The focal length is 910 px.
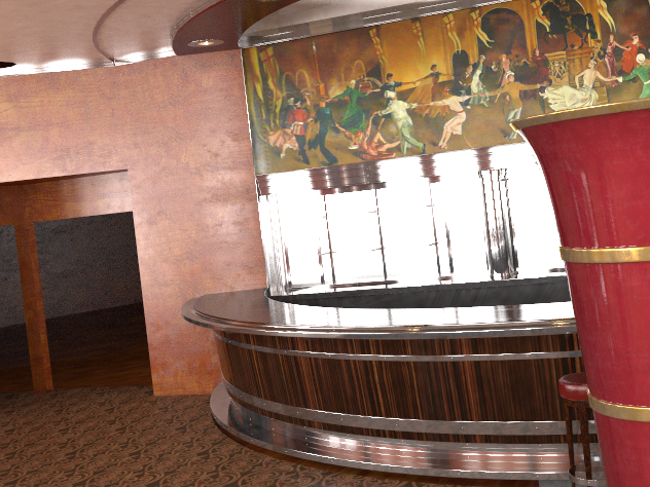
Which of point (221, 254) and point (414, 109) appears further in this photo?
point (221, 254)

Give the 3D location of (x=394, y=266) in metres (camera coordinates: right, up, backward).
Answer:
(0.71, -0.23, -9.28)

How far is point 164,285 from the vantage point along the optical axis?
972 cm

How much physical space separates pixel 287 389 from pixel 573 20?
4239mm

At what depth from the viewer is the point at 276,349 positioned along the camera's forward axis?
6967 mm

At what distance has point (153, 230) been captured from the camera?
9.71 metres

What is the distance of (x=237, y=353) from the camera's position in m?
7.64

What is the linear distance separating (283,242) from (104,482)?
11.7ft

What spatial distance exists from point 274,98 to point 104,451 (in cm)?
386

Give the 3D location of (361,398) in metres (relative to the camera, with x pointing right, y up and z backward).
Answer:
(0.26, -1.08, -6.40)

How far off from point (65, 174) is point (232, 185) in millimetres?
1815

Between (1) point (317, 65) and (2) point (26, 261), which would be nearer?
(1) point (317, 65)

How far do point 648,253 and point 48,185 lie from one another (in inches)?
400

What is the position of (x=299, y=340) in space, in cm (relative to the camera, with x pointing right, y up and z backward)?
(-18, -71, -671)

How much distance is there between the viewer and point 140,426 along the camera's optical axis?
27.9ft

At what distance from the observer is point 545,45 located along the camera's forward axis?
8.33 meters

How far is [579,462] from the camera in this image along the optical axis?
226 inches

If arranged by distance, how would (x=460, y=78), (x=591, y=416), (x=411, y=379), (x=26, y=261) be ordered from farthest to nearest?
(x=26, y=261), (x=460, y=78), (x=411, y=379), (x=591, y=416)

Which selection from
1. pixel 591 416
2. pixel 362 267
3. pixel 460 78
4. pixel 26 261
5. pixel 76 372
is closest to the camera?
pixel 591 416

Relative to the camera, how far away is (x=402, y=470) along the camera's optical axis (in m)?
6.09

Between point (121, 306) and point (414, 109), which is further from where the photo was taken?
point (121, 306)

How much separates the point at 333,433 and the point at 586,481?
2.16 m

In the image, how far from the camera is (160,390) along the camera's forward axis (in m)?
9.85
